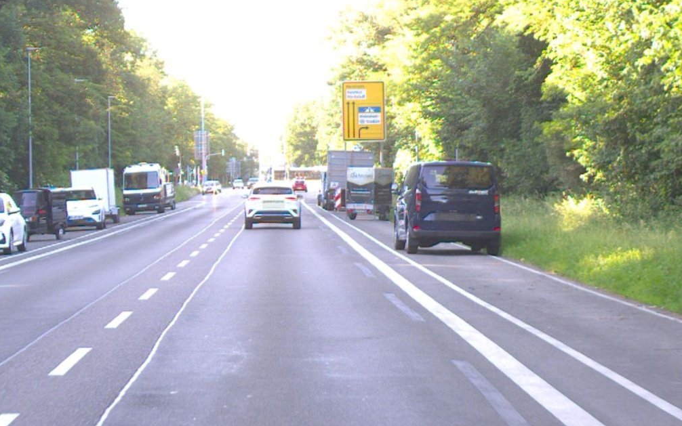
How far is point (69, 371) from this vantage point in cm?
1842

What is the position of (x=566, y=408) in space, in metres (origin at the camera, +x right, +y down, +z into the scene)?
(1.51, 1.31, 15.65)

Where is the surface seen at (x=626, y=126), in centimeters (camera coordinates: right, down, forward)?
(775, -233, 6315)

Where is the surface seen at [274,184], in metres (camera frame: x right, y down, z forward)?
(-2.11, -0.91, 74.42)

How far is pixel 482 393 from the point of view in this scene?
1650cm

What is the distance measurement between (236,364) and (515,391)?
312 cm

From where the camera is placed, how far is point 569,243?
45594mm

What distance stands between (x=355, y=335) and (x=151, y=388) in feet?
19.6

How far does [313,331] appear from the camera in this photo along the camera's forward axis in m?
23.2

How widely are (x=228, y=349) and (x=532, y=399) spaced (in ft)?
17.0

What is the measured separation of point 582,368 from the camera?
19029mm

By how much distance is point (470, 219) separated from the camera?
48.9 metres

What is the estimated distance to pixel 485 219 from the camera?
48894 millimetres

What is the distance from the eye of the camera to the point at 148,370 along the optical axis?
1847cm

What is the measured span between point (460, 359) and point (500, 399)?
3545 mm

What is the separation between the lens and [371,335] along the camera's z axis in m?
22.7

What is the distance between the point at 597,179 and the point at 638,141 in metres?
15.7
